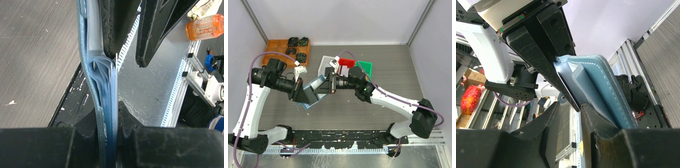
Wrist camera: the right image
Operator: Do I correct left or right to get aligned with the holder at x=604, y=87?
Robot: Right.
